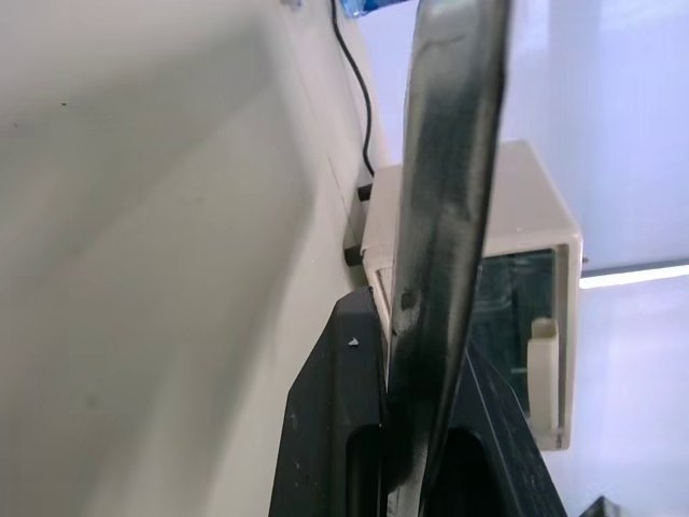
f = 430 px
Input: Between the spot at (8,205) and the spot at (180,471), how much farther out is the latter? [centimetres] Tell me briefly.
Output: The gap is 3.9 cm.
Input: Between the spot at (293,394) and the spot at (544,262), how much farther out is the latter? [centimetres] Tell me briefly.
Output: The gap is 28.1 cm.
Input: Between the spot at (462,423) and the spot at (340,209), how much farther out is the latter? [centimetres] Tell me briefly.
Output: The gap is 33.3 cm.
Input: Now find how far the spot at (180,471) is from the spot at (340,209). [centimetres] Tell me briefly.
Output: Around 28.9 cm, point to point.
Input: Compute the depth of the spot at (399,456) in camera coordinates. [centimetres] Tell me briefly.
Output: Depth: 6.3 cm.
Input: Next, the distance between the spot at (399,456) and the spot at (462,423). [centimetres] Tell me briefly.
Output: It comes to 1.0 cm.
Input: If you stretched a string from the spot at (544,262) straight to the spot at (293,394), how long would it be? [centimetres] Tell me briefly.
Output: roughly 33.0 cm
